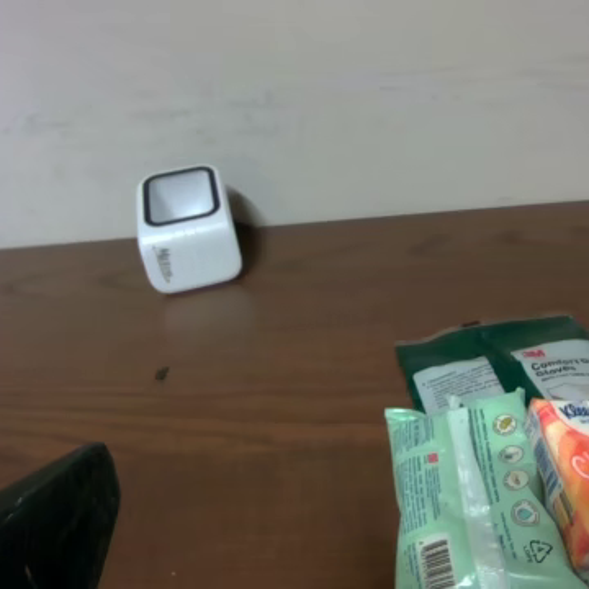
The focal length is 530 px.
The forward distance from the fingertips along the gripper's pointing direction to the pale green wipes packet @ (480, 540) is 95 mm.
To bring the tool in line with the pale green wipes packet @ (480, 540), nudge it right.
